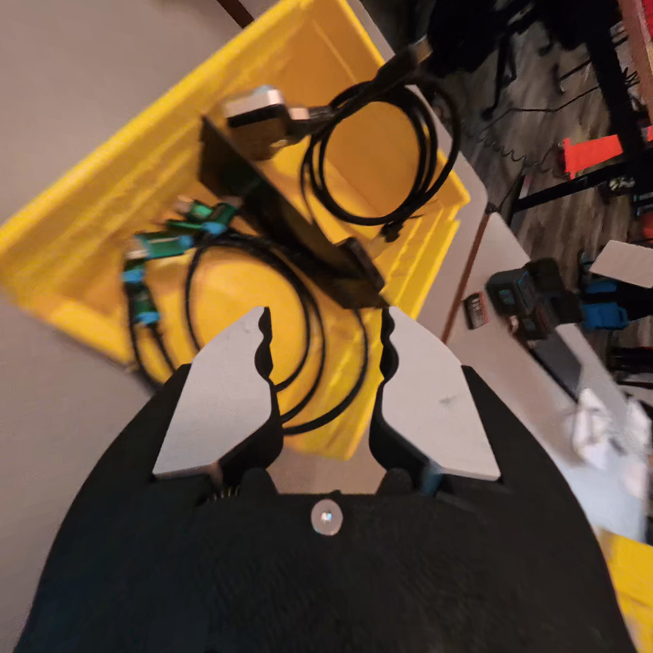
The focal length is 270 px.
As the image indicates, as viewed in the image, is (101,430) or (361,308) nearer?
(101,430)

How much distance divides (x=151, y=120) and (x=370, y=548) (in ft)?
0.633

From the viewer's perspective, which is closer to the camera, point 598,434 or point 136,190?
point 136,190

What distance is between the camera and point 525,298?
0.453 m

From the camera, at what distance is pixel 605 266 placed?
2399 millimetres

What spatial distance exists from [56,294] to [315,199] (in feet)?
0.770

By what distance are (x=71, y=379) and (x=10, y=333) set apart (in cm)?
4.5

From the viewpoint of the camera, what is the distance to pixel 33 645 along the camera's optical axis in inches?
1.56

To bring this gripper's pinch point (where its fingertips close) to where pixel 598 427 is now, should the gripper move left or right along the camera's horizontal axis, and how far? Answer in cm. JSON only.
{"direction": "right", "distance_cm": 72.3}

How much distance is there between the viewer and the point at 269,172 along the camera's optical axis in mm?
272

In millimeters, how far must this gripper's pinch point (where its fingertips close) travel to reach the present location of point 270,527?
106

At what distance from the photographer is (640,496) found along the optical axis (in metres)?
0.935

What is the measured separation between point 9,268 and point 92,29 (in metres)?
0.220

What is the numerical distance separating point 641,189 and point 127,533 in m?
2.156

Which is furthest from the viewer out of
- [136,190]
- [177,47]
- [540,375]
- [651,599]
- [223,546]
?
[651,599]

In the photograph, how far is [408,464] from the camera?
0.222 ft

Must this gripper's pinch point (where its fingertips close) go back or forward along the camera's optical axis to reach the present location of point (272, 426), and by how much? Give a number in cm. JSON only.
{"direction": "back", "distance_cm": 7.1}

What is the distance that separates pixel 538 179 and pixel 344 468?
2.880 m

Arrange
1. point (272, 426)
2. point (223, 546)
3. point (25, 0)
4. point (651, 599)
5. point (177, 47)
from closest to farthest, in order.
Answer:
point (223, 546), point (272, 426), point (25, 0), point (177, 47), point (651, 599)

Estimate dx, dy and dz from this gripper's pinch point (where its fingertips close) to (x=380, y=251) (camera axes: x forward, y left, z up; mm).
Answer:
(178, -63, 80)

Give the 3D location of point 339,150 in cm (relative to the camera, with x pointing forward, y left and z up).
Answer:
(29.5, -1.4, 19.0)

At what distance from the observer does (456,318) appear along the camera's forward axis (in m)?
0.438

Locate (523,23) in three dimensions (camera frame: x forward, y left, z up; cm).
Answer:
(145.1, -104.6, 160.4)

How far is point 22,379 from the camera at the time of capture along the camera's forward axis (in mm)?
183

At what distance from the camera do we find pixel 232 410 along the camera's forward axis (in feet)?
0.246

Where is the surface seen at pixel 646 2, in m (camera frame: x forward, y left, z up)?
(0.908, -1.061, 1.073)
